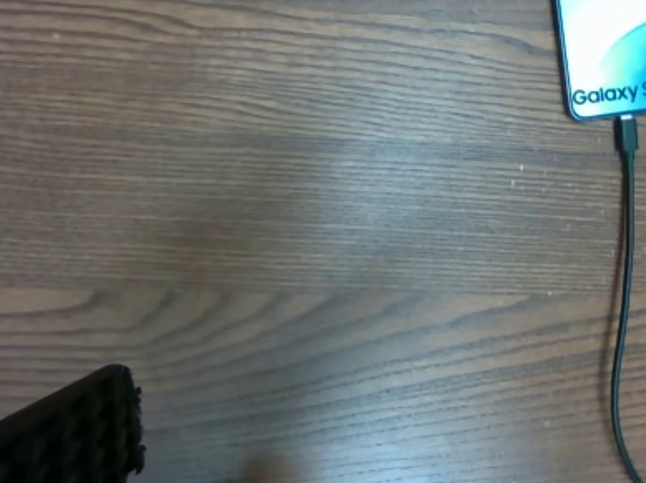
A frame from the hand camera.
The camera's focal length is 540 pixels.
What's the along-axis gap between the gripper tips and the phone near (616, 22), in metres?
0.273 metres
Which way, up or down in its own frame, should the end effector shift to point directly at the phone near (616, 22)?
Up
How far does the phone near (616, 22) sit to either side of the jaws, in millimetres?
Right by 134 millimetres
